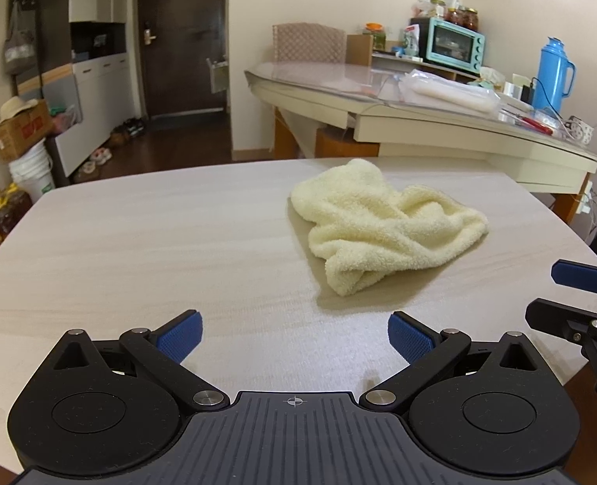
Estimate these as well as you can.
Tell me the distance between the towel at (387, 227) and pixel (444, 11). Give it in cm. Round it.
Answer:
190 centimeters
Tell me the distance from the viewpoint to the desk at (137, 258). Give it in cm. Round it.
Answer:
23 centimeters
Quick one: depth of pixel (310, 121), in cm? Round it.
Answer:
50 centimeters
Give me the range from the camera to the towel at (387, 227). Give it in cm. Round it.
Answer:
21 centimeters
